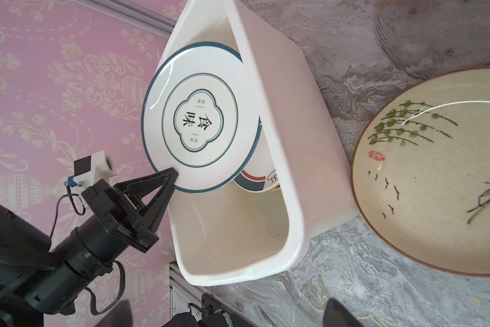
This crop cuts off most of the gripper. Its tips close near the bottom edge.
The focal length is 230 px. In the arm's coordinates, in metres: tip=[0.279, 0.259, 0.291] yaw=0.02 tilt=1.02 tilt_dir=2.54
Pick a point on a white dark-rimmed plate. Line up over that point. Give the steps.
White dark-rimmed plate: at (201, 119)
Where the gripper would land: (415, 235)
Offset right in the picture ≈ -0.185 m
Offset up in the picture ≈ 0.138 m
Picture right, in the arm's axes = (cos(yaw), sin(yaw)) = (cos(0.02), sin(0.02)) = (1.000, 0.020)
Picture up, in the arm's axes = (-sin(yaw), cos(yaw)) = (-0.020, 1.000)
Move = offset right × picture right + offset up × picture up = -0.185 × (1.000, 0.020) + 0.138 × (-0.020, 1.000) = (-0.188, 0.134) m
New position = tip + move = (0.279, 0.259) + (-0.188, 0.134) = (0.091, 0.393) m
Distance to move = √((-0.188)² + 0.134²) = 0.231 m
Lined up before moving (within 0.02 m)? 0.231 ≥ 0.02, so no
